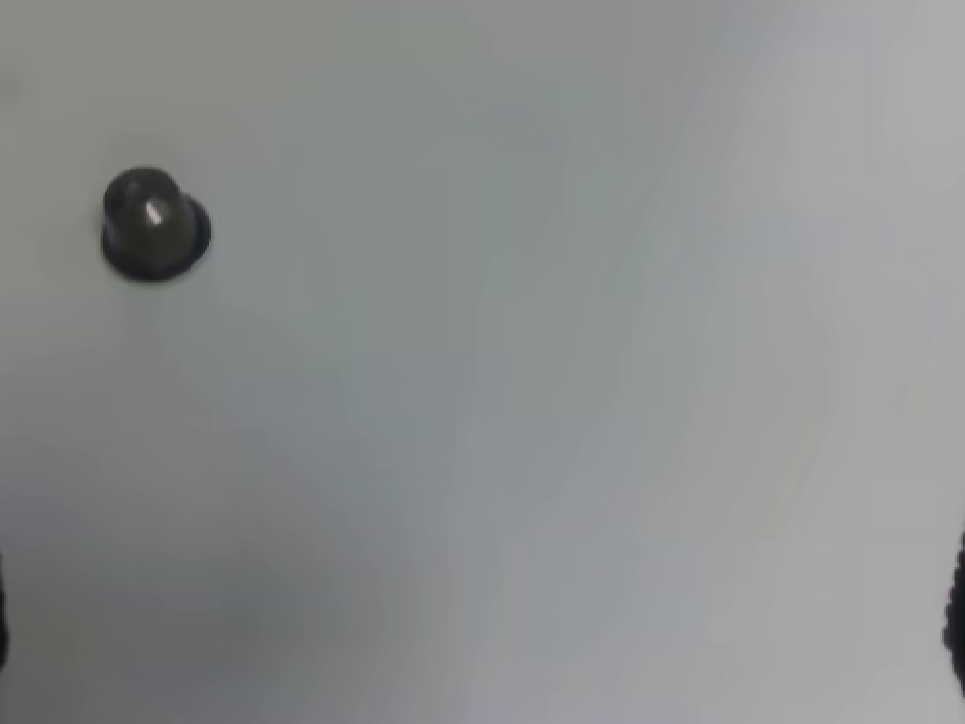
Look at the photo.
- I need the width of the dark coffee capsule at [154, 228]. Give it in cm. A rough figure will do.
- 4 cm
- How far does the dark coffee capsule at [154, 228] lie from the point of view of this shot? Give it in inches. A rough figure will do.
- 15 in
